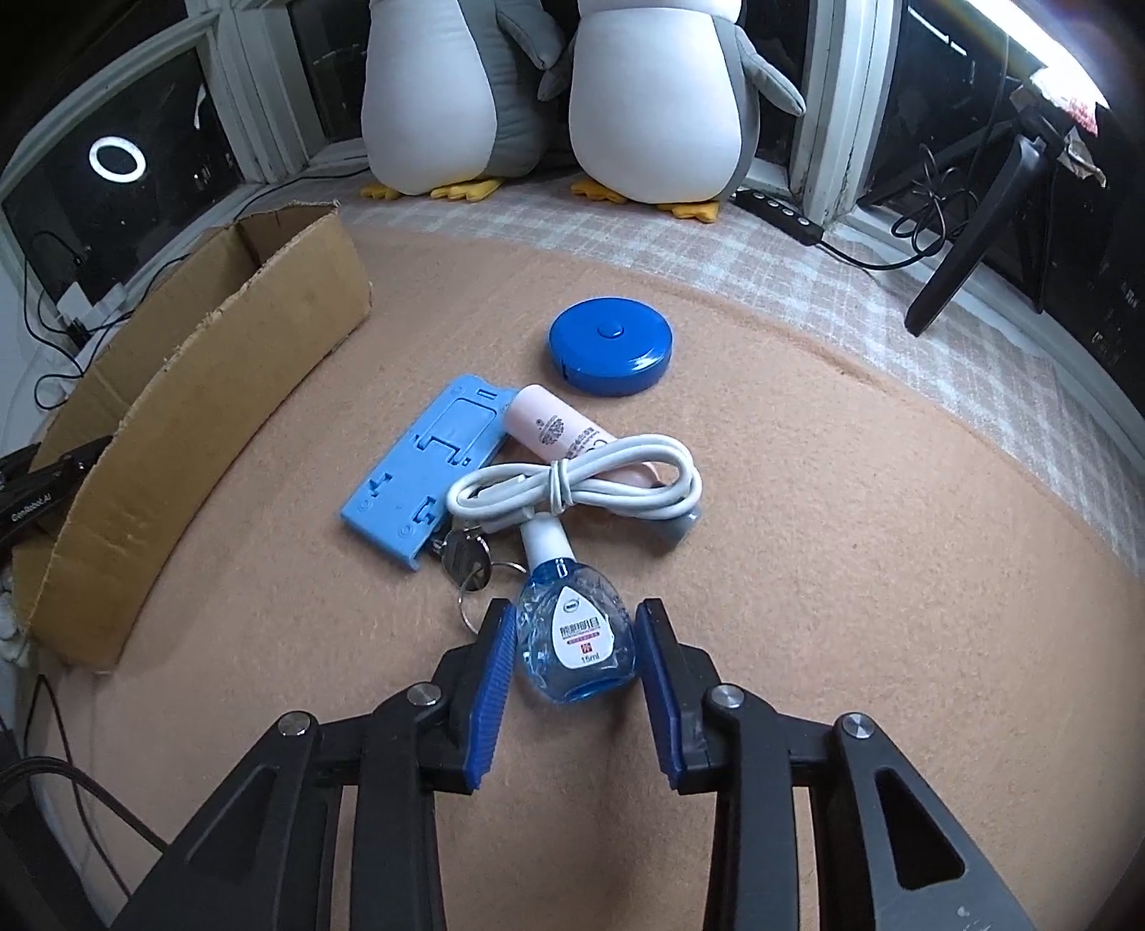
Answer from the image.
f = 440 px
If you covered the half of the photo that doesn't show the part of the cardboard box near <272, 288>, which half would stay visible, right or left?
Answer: Left
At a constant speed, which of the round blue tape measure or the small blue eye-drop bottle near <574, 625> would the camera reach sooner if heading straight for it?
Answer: The small blue eye-drop bottle
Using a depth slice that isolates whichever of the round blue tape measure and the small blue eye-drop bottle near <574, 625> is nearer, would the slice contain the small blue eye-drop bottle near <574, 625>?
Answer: Yes
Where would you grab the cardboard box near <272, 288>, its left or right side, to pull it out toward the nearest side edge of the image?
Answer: Left
